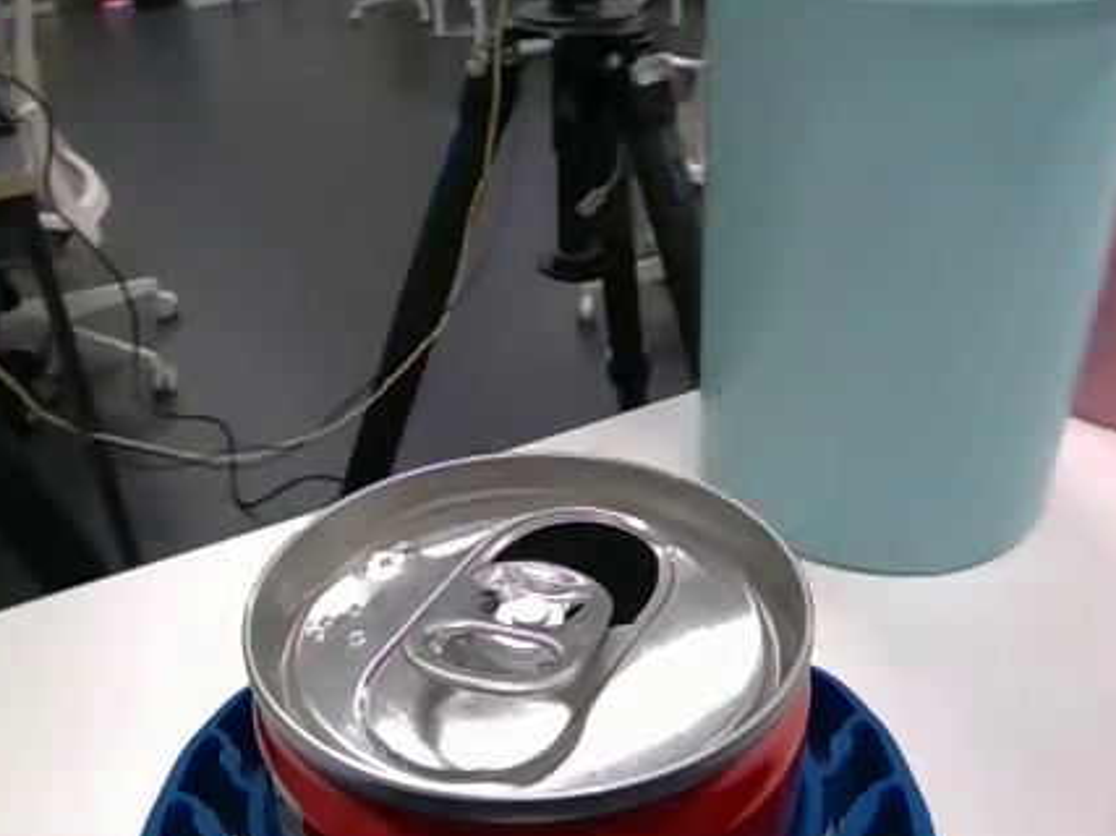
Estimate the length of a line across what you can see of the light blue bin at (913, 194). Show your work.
Physical span ≈ 13.9 cm
Opposite edges: (706, 246), (1109, 246)
Span in pixels = 1109 − 706 = 403 px
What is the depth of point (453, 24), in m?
5.378
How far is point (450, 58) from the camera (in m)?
4.773
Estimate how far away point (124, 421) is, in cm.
211.2
